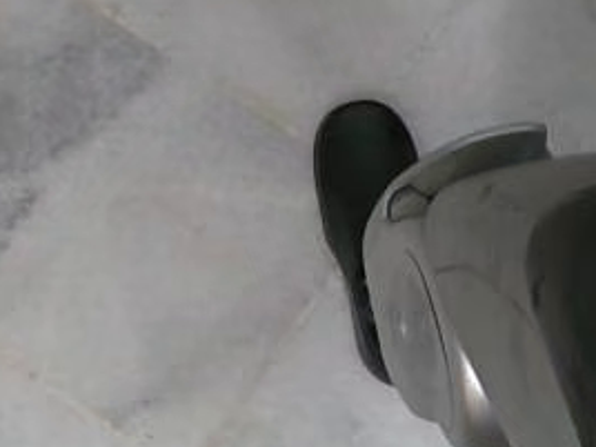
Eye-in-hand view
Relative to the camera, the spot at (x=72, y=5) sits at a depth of 58.1 cm.
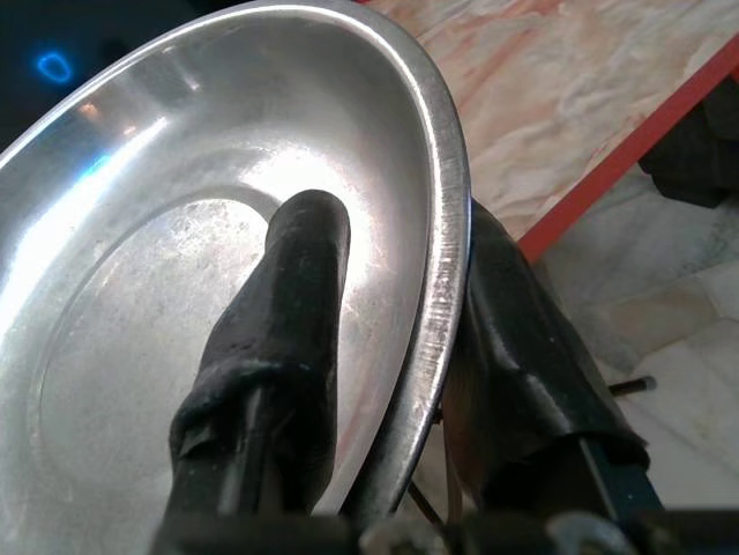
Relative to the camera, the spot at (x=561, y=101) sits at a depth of 27.3 cm.
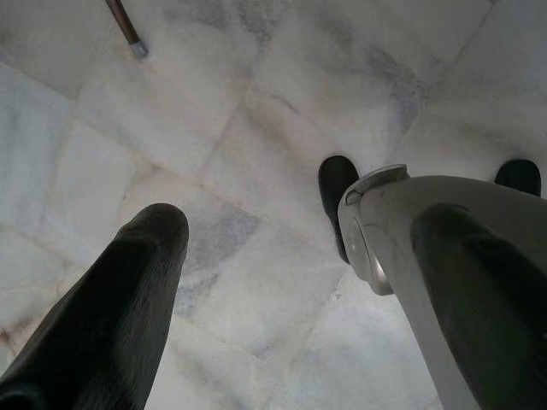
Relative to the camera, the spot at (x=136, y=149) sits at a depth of 60.8 cm.
